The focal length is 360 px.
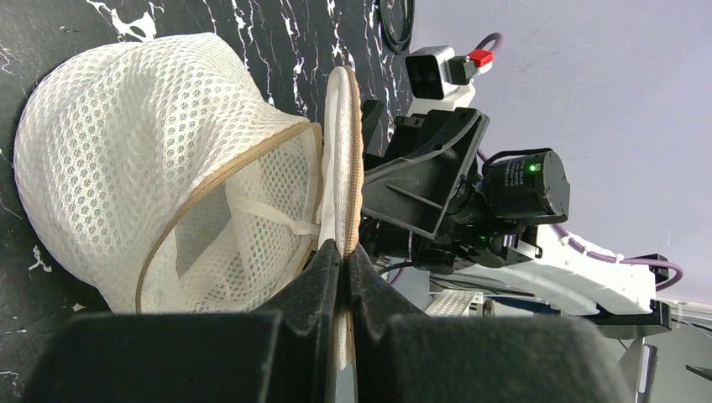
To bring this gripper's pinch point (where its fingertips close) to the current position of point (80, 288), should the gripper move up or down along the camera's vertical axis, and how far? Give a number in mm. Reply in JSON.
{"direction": "down", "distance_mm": 30}

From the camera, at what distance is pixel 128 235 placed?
17.8 cm

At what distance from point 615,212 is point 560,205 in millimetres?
437

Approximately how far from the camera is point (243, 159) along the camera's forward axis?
6.53 inches

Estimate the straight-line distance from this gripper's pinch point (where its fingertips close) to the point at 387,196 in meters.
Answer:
0.11

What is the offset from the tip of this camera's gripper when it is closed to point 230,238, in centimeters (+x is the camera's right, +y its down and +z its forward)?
(-6.3, 0.0, 4.9)

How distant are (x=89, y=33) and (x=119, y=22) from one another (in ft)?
0.07

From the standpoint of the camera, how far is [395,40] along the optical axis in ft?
1.86

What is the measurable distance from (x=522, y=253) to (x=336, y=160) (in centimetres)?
31.9

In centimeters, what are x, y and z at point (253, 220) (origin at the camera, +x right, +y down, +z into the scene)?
(-4.9, 0.8, 18.5)

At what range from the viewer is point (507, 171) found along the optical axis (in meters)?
0.31

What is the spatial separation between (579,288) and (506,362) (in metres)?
0.51

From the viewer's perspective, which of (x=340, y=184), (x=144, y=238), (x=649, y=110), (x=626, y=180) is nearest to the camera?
(x=340, y=184)

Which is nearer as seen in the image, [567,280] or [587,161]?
[567,280]

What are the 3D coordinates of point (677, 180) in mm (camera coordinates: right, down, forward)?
(528, -39, 575)

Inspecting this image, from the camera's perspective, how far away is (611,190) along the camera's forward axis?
24.65 inches

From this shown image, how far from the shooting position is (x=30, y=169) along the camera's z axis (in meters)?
0.18

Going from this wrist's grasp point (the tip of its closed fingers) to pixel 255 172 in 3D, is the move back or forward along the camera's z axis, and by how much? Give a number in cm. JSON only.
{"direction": "forward", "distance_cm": 3.3}

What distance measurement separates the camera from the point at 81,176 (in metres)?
0.18

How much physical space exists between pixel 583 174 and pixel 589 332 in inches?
28.49

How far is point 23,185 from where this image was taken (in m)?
0.18

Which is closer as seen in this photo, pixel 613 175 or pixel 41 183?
pixel 41 183

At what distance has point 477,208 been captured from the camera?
348mm

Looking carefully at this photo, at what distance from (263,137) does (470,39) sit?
580 mm

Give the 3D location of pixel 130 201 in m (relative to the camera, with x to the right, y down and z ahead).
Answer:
(-0.108, -0.002, 0.178)

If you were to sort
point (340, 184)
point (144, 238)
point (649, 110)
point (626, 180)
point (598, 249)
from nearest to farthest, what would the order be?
point (340, 184), point (144, 238), point (598, 249), point (649, 110), point (626, 180)
